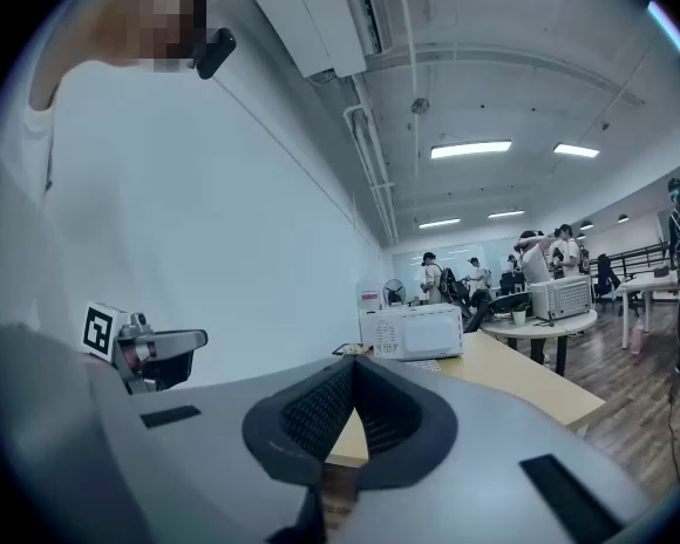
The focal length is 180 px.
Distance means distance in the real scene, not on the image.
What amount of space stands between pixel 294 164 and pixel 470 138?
3442mm

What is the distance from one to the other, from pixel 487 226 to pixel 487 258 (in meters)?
1.064

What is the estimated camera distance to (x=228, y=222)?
2.136 feet

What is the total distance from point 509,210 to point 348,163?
5.595 m

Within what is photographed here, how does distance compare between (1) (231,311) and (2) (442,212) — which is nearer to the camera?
(1) (231,311)

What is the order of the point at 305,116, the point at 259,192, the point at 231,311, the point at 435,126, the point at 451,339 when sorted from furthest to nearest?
the point at 435,126
the point at 305,116
the point at 259,192
the point at 451,339
the point at 231,311

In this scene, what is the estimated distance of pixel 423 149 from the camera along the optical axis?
2785mm

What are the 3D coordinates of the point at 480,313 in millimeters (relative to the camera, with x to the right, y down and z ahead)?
(1165, 358, 1207)

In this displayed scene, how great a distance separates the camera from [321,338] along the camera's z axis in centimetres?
125.6

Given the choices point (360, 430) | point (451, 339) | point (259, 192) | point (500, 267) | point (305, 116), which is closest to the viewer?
point (360, 430)

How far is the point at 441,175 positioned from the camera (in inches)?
140.94

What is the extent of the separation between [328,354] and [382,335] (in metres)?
0.640

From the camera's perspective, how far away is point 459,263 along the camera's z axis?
16.102ft

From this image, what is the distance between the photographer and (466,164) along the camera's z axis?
3.075 meters

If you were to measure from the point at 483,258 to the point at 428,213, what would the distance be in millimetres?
2336

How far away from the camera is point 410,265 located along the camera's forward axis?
546.5 centimetres

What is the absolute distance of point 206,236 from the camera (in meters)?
0.559

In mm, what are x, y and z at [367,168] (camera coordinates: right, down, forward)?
(355, -1404, 2158)

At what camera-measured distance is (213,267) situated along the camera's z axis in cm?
57.8

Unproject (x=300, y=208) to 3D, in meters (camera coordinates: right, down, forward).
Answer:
(-0.286, -0.457, 1.221)

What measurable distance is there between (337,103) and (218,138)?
6.698ft

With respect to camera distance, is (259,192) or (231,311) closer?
(231,311)

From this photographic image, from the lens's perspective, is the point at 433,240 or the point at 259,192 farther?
the point at 433,240
